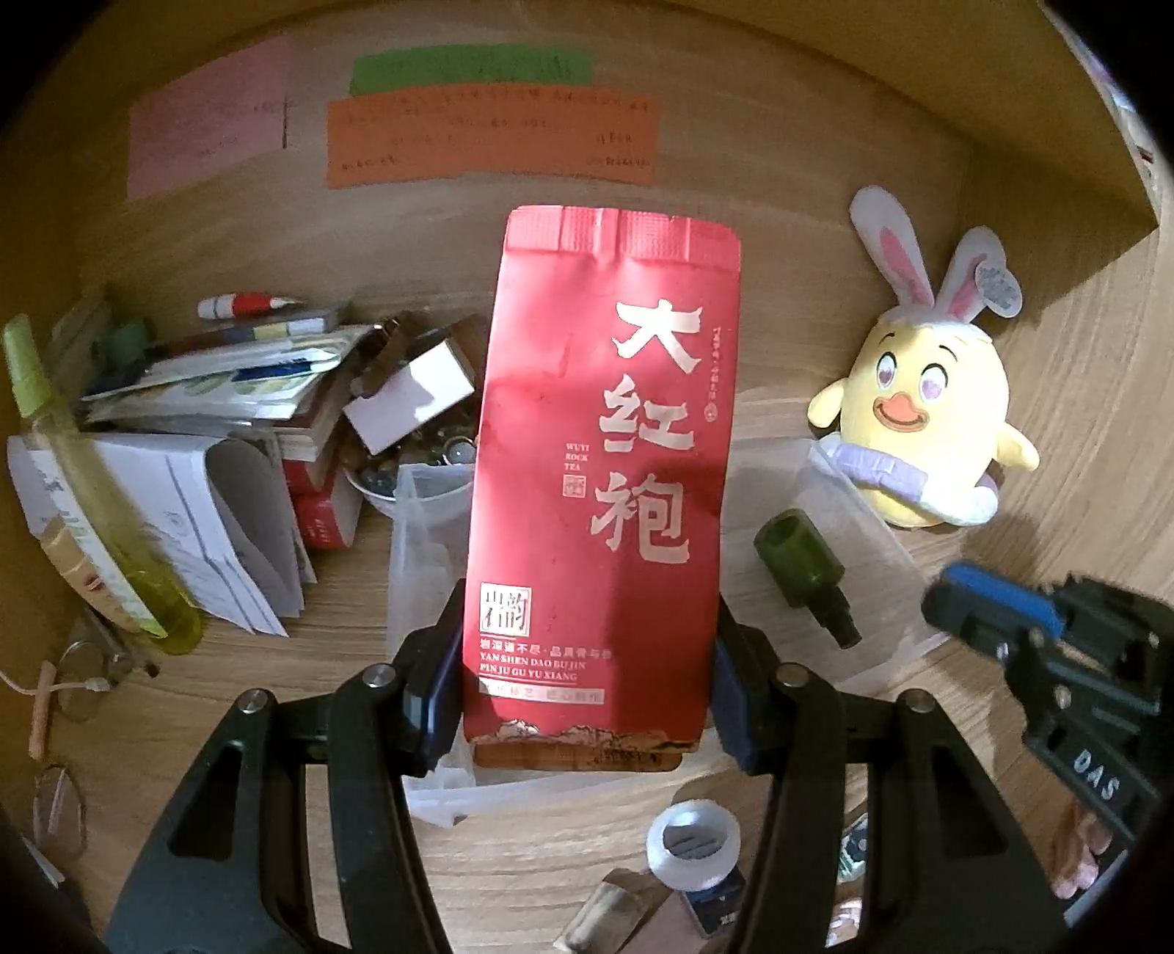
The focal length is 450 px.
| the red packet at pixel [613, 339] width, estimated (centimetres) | 5.2 |
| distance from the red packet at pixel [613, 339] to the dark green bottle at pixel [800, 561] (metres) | 0.211 |
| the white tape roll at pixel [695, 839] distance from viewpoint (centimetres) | 14.7 |
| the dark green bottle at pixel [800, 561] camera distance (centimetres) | 24.4 |
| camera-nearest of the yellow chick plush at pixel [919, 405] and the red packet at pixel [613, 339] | red packet |
